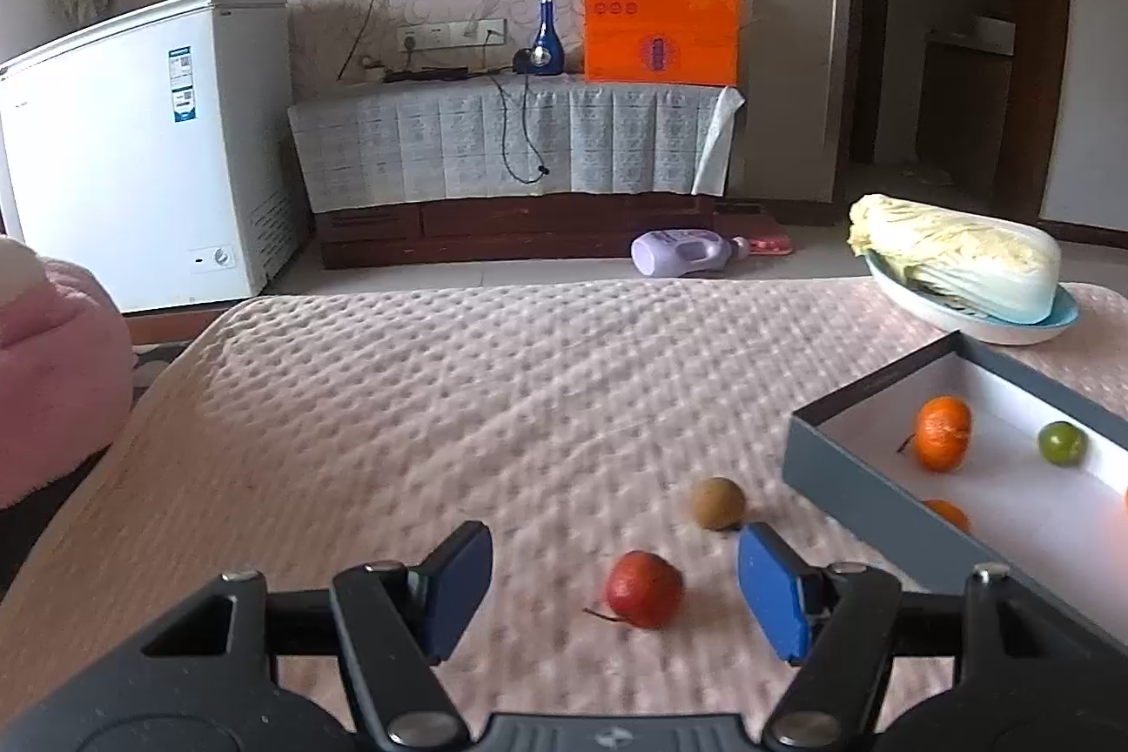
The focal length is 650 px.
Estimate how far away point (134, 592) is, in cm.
23.6
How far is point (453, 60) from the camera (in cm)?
186.4
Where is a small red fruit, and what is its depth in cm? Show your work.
Pixel: (642, 589)
Opposite edges: (605, 578), (681, 603)
Size in pixels = √((681 - 605)² + (603 - 578)²) = 80 px
Actual size ≈ 3.2 cm
Distance = focal length · actual size / size in pixels = 650 · 3.2 / 80 = 26.0 cm
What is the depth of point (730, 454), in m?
0.350
